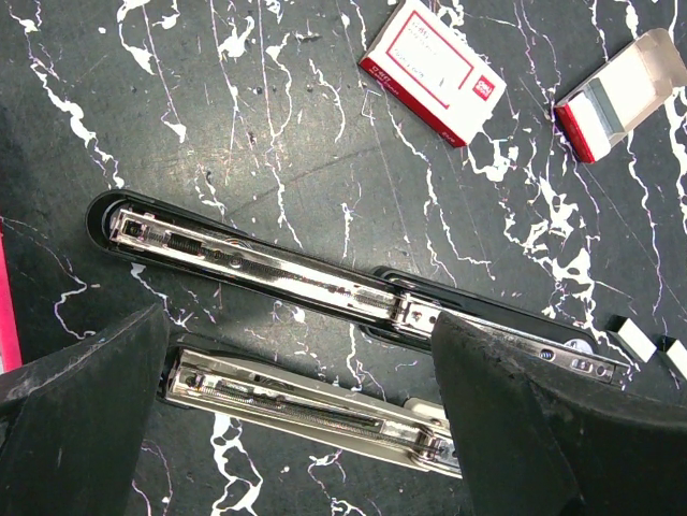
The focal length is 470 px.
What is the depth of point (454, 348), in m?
0.126
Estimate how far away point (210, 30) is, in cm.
20.8
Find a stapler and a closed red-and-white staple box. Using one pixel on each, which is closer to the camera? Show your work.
Stapler: pixel (286, 270), depth: about 20.3 cm
Closed red-and-white staple box: pixel (433, 69), depth: about 22.6 cm
Comparison: 20.3 < 22.6
Closer to the camera: stapler
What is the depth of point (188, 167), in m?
0.212
